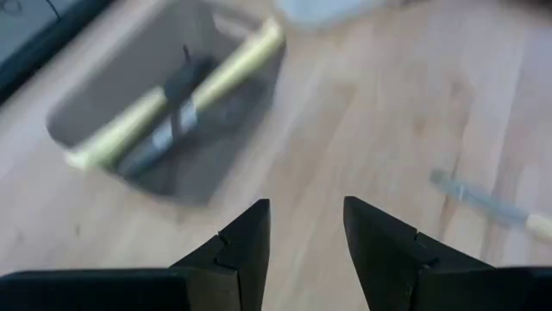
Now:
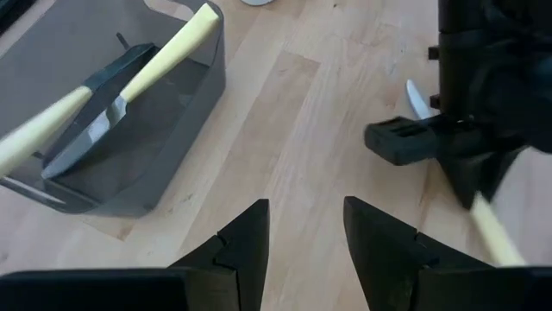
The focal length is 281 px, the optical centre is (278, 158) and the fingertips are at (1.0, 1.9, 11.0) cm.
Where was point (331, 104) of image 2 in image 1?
[367, 127]
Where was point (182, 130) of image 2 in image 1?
[240, 138]
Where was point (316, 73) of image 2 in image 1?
[354, 98]
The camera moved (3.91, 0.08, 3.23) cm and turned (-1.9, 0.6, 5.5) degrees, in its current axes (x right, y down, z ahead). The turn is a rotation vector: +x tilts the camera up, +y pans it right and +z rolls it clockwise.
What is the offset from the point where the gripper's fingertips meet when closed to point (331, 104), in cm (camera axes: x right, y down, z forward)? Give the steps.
Match in image 1: (367, 127)
Lens distortion: small
With the camera's turn undone = (367, 127) rotated by (1.9, -0.6, -5.5) degrees = (360, 109)
Parallax in x = 360 - 331 = 29 px
Pixels from centre = 360 - 278 = 82 px
Depth = (focal length × move right - pixels from centre × move ahead) / parallax = (281 × 3.91 - 82 × 3.23) / 29 = (1098.71 - 264.86) / 29 = 833.85 / 29 = 28.8 cm
Right of the camera = (x - centre x) × depth / focal length = (331 - 278) × 28.8 / 281 = 5.4 cm
Down from the camera = (y - centre y) × depth / focal length = (104 - 158) × 28.8 / 281 = -5.5 cm
Offset = (right, down, depth) - fingertips = (5.4, -5.5, 28.8) - (1.0, 1.9, 11.0) = (4.4, -7.4, 17.8) cm
Would closing now pinch that exact spot? no
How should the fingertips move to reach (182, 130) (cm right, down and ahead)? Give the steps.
Match in image 1: (240, 138)
Lens distortion: small
With the camera's turn undone = (240, 138) rotated by (1.9, -0.6, -5.5) degrees = (235, 132)
Parallax in x = 235 - 182 = 53 px
Pixels from centre = 235 - 278 = -43 px
Depth = (focal length × move right - pixels from centre × move ahead) / parallax = (281 × 3.91 - (-43) × 3.23) / 53 = (1098.71 - (-138.89)) / 53 = 1237.6 / 53 = 23.4 cm
Right of the camera = (x - centre x) × depth / focal length = (182 - 278) × 23.4 / 281 = -8.0 cm
Down from the camera = (y - centre y) × depth / focal length = (130 - 158) × 23.4 / 281 = -2.3 cm
Offset = (right, down, depth) - fingertips = (-8.0, -2.3, 23.4) - (1.0, 1.9, 11.0) = (-9.0, -4.2, 12.4) cm
Would closing now pinch that exact spot? no
